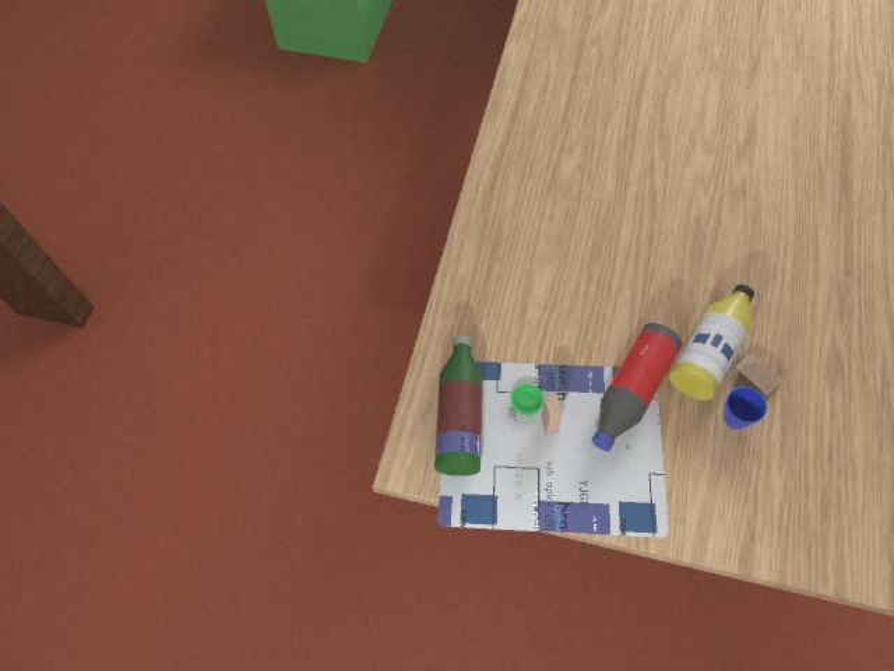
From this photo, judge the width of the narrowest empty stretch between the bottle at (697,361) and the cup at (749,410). 0.017 m
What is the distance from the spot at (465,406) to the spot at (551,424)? 0.124 m
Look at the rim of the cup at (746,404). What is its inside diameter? 0.051 m
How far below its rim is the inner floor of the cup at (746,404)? 0.045 m
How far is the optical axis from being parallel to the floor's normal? 28 deg
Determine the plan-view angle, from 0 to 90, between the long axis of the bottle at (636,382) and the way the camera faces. 36 deg
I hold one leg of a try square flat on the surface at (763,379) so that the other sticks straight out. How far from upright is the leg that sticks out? 1 deg
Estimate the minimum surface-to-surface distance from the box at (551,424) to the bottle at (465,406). 0.088 m
